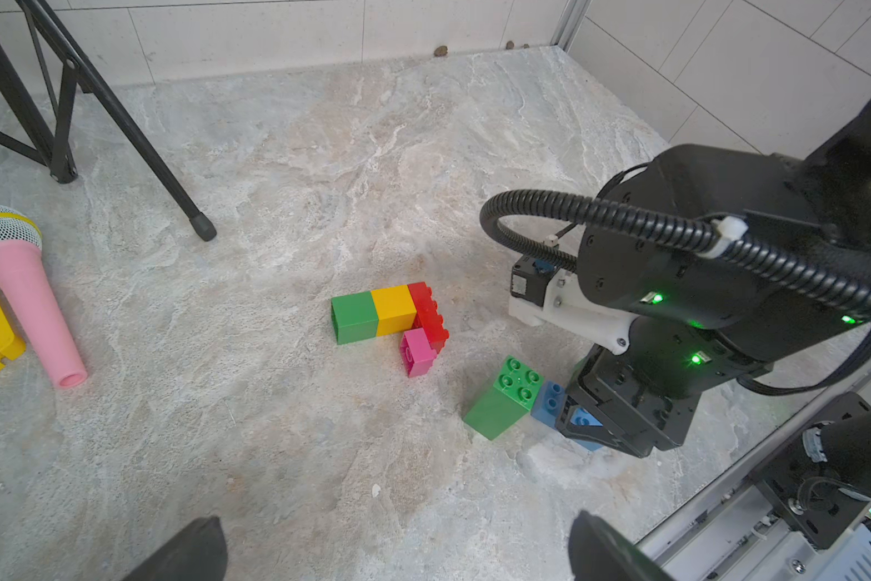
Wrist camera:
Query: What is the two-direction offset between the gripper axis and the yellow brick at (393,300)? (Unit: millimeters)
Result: 5 millimeters left / 56 millimeters down
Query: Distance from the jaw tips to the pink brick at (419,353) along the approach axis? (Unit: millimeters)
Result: 218 millimeters
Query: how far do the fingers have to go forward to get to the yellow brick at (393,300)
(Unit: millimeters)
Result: 259 millimeters
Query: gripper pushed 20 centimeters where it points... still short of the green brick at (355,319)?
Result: yes
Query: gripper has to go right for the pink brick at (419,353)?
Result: yes
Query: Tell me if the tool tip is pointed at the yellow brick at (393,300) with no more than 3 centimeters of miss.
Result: no
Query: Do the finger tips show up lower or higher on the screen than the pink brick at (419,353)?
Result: lower
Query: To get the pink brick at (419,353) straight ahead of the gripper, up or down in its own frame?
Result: down
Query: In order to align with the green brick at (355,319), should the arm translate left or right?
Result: left
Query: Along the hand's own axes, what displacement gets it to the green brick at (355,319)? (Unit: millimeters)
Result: 39 millimeters left / 64 millimeters down / 237 millimeters forward
